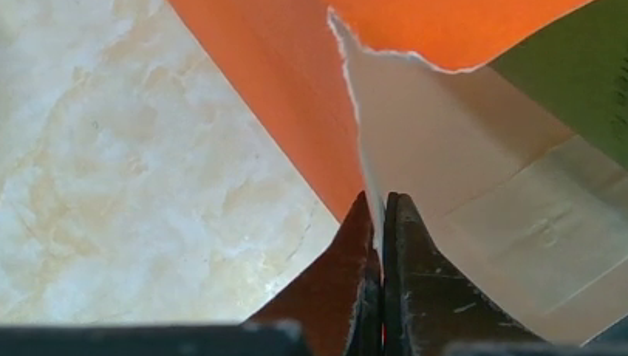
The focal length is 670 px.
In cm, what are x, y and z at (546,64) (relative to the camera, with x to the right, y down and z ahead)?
(5.5, -2.7, 15.1)

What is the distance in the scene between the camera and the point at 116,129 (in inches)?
13.09

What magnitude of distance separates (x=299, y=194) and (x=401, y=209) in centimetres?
21.4

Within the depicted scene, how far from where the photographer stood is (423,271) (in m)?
0.10

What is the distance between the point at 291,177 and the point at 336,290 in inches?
10.03

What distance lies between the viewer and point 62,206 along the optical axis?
1.083ft

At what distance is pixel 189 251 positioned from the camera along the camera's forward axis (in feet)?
1.11

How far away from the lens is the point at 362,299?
0.294 feet

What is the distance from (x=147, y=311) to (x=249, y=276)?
51 mm

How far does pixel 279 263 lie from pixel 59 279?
103mm

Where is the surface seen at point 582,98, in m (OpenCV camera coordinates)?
(0.061, -0.018, 0.145)

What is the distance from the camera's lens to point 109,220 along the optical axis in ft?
1.09

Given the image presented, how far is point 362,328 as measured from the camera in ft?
0.26

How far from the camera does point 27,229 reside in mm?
328

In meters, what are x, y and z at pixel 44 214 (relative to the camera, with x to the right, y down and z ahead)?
(-0.125, 0.016, 0.329)

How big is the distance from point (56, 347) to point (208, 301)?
313 mm

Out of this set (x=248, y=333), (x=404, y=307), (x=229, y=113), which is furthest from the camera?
(x=229, y=113)

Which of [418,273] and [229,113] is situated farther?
[229,113]

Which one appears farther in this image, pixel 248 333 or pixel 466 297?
pixel 466 297

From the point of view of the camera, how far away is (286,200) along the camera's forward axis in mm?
346

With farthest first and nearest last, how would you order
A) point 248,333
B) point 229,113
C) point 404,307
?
point 229,113 > point 404,307 > point 248,333
